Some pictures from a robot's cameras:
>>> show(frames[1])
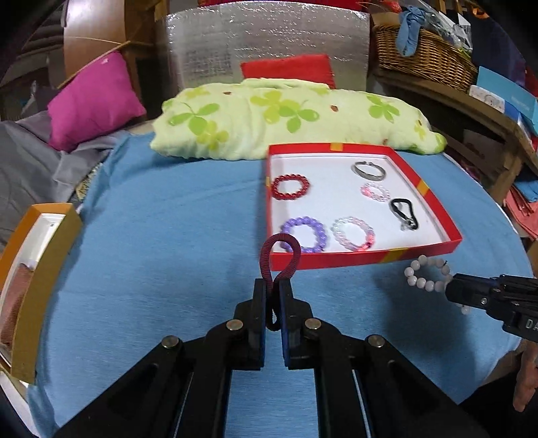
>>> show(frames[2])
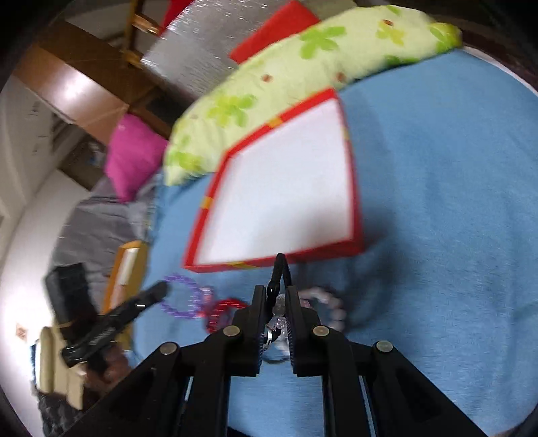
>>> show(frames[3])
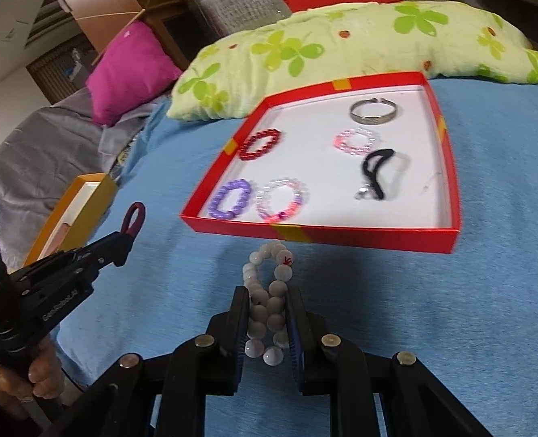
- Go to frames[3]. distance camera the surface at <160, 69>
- 67.8 cm
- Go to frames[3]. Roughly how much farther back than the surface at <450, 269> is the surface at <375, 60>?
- 16.8 cm
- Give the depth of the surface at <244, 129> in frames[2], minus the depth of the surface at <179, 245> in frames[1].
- 14.6 cm
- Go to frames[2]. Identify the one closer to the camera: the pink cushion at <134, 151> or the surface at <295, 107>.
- the surface at <295, 107>
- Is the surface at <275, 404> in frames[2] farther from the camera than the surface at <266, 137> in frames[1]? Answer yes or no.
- no
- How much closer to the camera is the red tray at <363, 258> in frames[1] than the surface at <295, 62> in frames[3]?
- 17.2 cm
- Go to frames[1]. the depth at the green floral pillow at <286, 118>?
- 39.5 cm
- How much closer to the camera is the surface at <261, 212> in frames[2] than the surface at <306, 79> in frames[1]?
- 45.4 cm
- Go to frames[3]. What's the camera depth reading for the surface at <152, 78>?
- 68.5 cm
